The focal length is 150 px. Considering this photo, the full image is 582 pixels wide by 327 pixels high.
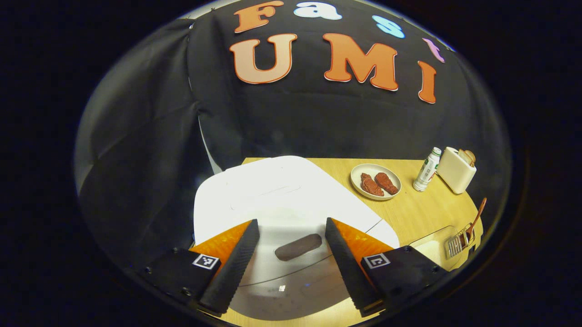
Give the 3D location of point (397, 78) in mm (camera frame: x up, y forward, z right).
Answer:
(461, 426, 488)

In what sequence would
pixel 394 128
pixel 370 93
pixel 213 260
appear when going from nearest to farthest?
pixel 213 260, pixel 370 93, pixel 394 128

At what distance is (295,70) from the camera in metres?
0.492

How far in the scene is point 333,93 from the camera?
541 mm

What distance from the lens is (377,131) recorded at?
24.38 inches

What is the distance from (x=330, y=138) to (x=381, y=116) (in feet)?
0.962

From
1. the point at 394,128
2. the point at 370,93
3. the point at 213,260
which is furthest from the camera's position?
the point at 394,128

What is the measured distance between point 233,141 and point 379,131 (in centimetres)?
79.2

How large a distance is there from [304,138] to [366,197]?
1.417 feet

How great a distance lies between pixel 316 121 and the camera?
63.6 centimetres

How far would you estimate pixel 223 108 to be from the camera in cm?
65.0

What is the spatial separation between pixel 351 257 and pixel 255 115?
71.5cm

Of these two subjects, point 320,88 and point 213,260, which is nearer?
point 213,260

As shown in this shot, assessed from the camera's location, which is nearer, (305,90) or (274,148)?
(305,90)

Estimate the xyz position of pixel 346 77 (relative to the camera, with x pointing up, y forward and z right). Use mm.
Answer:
(419, 481, 228)

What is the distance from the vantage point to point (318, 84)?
523mm

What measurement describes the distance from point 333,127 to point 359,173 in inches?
10.79

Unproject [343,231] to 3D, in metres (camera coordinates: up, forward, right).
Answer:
(-0.071, 0.118, 0.048)

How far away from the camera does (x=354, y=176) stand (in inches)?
19.73

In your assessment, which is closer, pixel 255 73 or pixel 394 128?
pixel 255 73

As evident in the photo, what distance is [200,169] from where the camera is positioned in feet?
2.434

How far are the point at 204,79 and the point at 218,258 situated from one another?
0.841 metres

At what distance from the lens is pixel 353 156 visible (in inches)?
28.64
